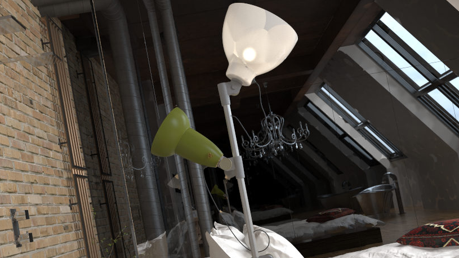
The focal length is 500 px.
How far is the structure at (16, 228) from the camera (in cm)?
319.5
